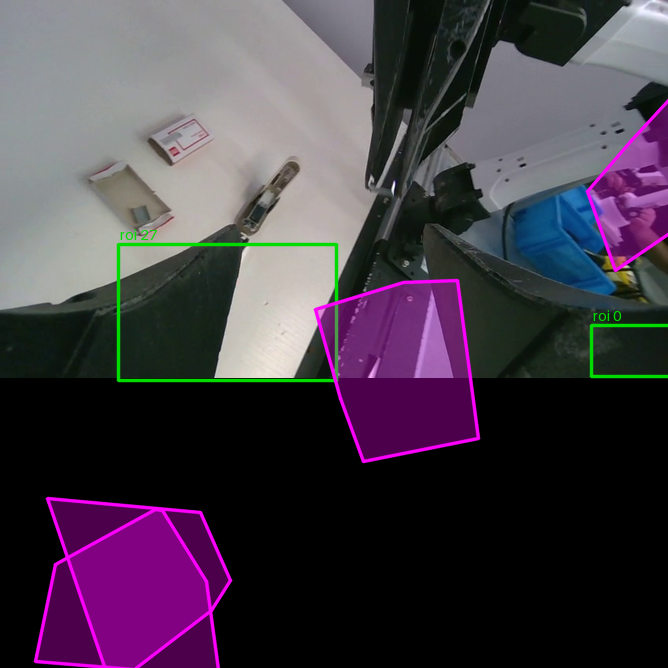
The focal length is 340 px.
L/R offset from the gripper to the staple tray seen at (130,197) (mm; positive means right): -209
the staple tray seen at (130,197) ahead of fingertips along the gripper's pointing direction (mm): 134
